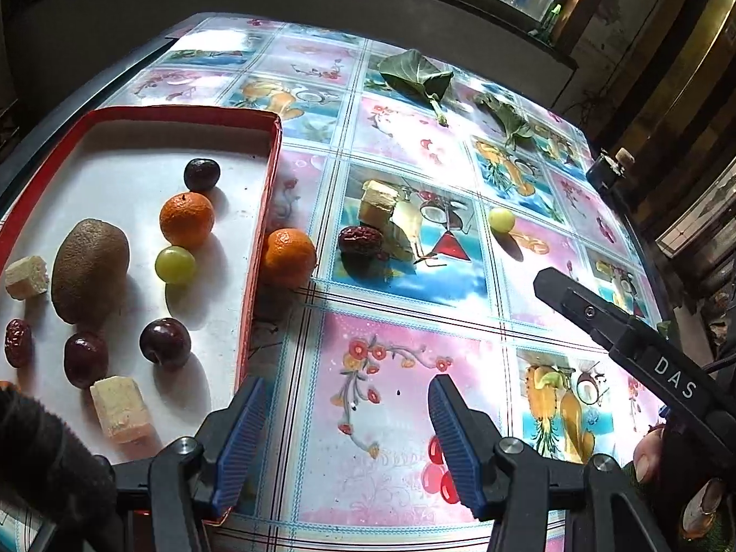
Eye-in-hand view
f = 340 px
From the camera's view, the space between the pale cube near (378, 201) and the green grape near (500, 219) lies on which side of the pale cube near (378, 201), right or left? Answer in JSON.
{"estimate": "right"}
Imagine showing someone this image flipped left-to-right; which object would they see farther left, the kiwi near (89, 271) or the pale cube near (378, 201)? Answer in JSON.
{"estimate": "the pale cube"}
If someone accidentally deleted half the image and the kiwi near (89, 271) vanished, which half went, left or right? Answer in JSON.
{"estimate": "left"}
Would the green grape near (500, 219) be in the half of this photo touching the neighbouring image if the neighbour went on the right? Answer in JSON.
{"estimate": "yes"}
